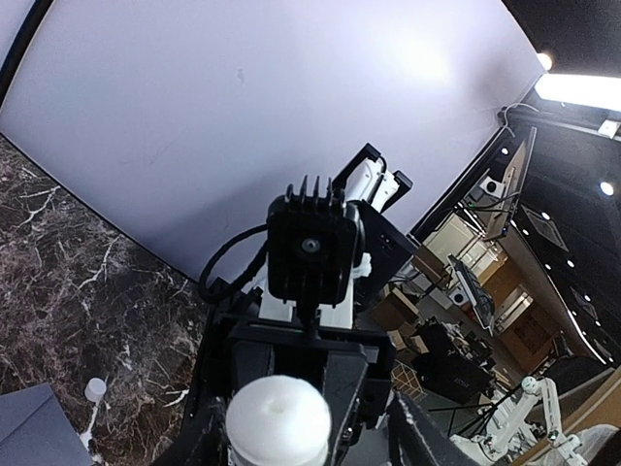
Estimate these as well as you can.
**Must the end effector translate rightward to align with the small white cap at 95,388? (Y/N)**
N.

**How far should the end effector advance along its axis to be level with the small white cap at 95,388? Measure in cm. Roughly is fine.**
15 cm.

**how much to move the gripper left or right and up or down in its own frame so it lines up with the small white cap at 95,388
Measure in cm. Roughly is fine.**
Left: 25 cm, down: 21 cm.

